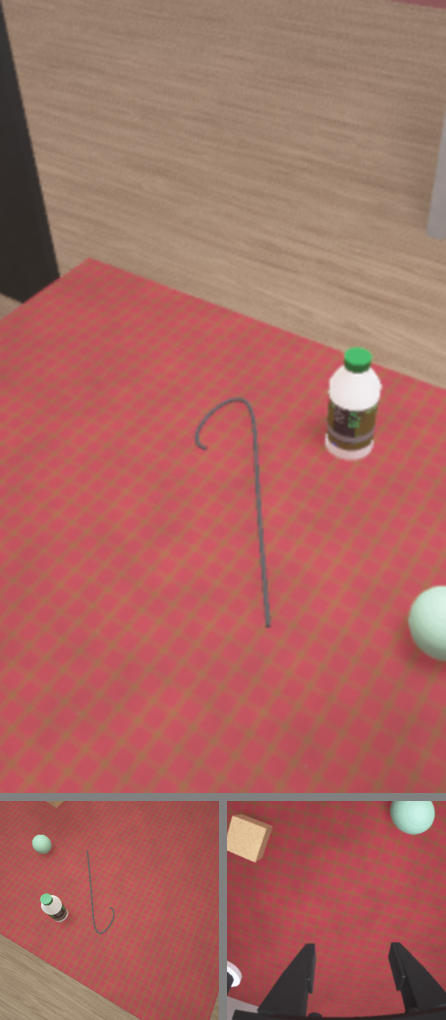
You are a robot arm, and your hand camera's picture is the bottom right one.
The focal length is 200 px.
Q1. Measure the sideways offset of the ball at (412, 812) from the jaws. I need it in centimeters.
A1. 9 cm right

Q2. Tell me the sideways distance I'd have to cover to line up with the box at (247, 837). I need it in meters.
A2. 0.15 m left

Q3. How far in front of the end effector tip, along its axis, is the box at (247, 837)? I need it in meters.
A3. Roughly 0.21 m

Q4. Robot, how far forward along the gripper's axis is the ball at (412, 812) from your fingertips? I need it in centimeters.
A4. Roughly 17 cm

